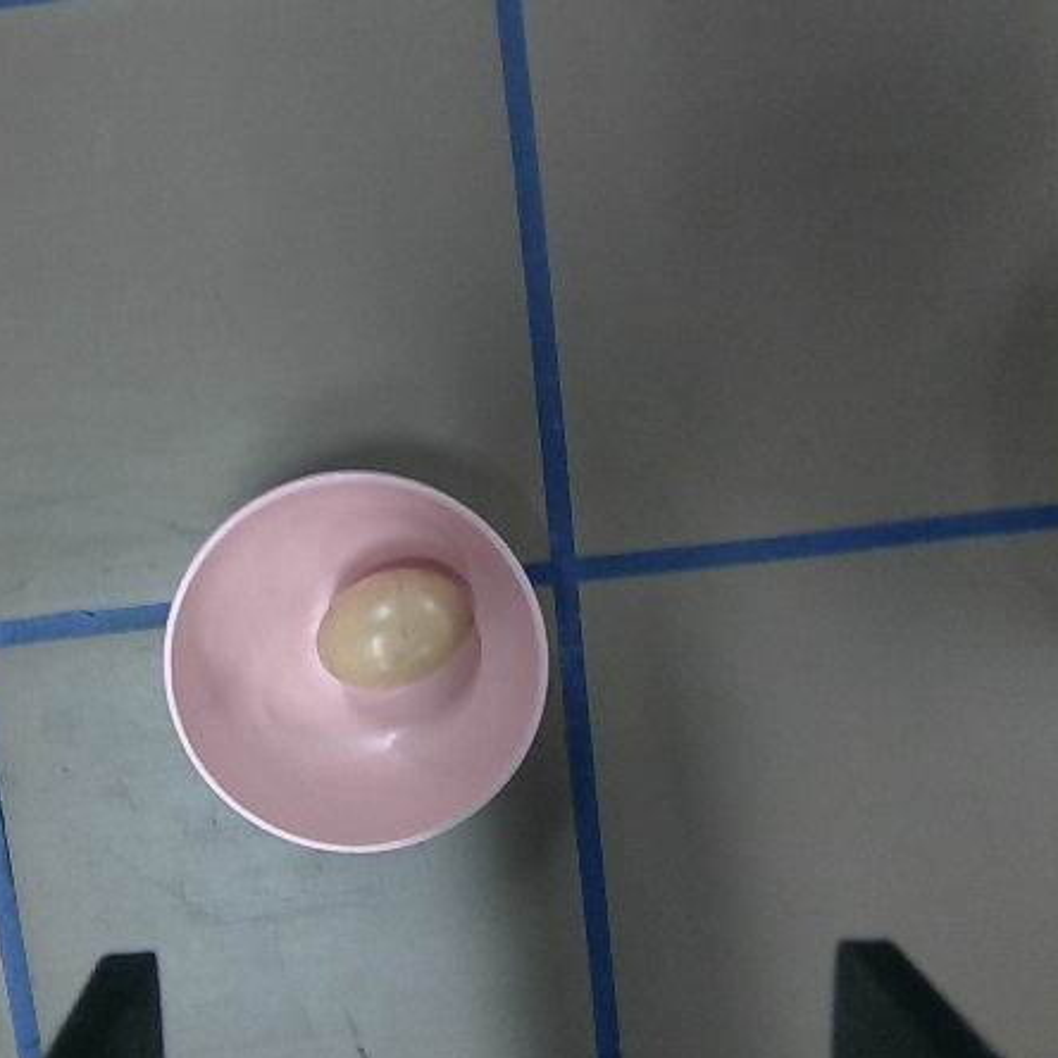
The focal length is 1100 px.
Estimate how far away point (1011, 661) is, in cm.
44.2
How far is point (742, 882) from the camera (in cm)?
45.3
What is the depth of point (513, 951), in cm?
45.7
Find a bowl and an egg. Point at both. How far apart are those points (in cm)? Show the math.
Bowl: pixel (344, 768), depth ≈ 42.9 cm
Egg: pixel (391, 625), depth ≈ 40.7 cm
Gap across the image ≈ 6.0 cm
Depth gap = 42.9 − 40.7 = 2.2 cm
Distance = √(gap across the image² + depth gap²) = √(6.0² + 2.2²) = 6.4 cm
